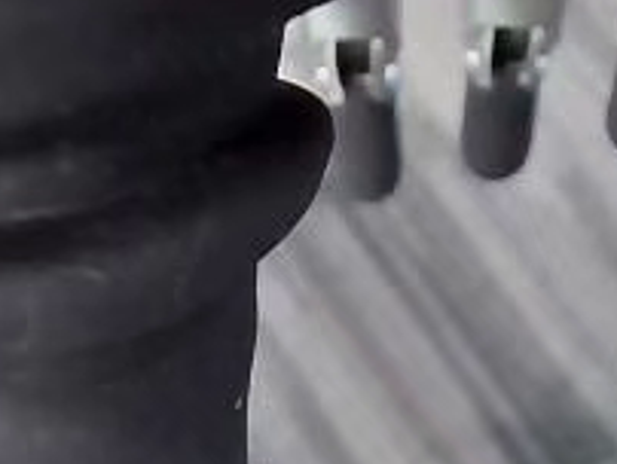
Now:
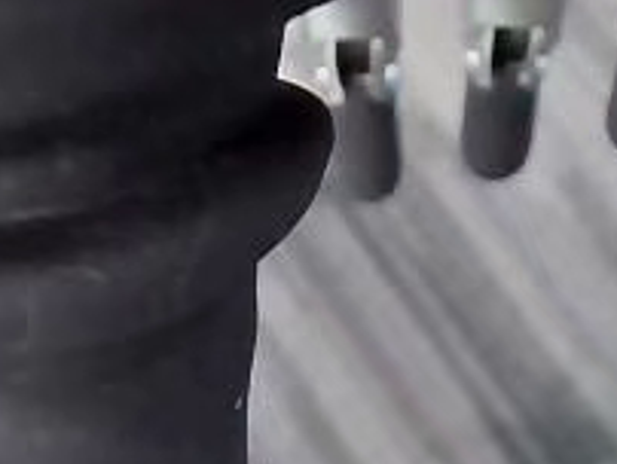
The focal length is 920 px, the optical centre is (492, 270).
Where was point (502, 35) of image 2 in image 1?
on the gripper
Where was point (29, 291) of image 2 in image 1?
on the gripper
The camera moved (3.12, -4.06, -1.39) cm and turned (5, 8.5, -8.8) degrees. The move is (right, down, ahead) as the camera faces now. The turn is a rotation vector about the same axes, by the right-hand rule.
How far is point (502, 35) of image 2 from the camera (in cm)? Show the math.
Match in image 1: it moves with the camera, so can't triangulate
Estimated depth ≈ 15.5 cm
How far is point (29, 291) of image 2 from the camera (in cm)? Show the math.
Match in image 1: it moves with the camera, so can't triangulate
Estimated depth ≈ 5.3 cm
